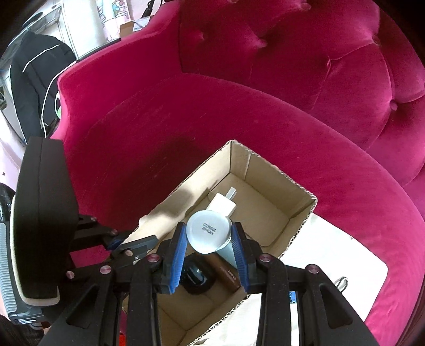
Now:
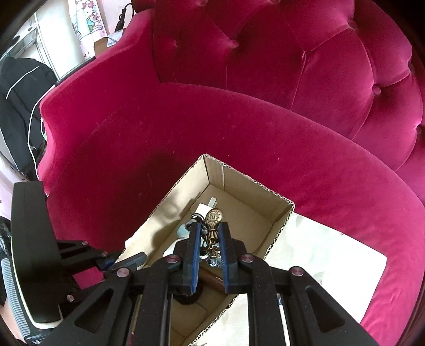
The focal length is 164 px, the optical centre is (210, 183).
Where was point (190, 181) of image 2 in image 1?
[212, 167]
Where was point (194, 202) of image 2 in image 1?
[210, 191]
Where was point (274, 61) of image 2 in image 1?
[299, 65]
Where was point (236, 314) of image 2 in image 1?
[242, 311]
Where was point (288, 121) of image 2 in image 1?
[308, 123]
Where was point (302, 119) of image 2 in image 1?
[321, 123]
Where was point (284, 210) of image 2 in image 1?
[305, 205]
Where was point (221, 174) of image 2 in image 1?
[246, 163]
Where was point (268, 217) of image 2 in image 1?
[286, 211]
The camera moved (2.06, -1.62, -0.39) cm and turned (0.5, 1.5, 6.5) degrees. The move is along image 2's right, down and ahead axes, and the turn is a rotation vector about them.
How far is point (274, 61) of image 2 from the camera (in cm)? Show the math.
Same point in image 1: (299, 65)
Lens distortion: too large to triangulate
Estimated depth ≈ 26.5 cm
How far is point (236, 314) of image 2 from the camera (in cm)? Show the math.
Same point in image 1: (242, 311)
Lens distortion: too large to triangulate
Estimated depth ≈ 15.6 cm
